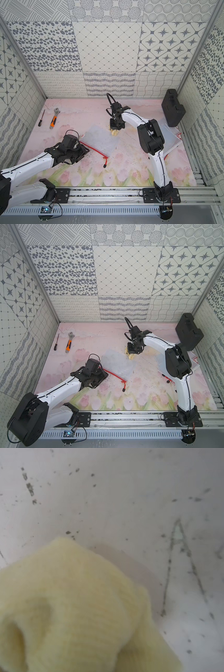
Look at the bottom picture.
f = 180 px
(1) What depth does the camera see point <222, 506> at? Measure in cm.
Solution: Looking through the camera, point <222, 506> is about 9.4 centimeters away.
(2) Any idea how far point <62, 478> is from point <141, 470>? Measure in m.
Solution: From point <62, 478> to point <141, 470> it is 0.038 meters.
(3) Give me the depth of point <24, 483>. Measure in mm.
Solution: The distance between the lens and point <24, 483> is 86 millimeters.
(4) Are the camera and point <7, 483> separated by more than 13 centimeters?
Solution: no
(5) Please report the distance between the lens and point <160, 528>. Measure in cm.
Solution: From where the picture was taken, point <160, 528> is about 9.6 centimeters away.
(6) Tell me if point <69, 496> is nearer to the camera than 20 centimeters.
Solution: yes
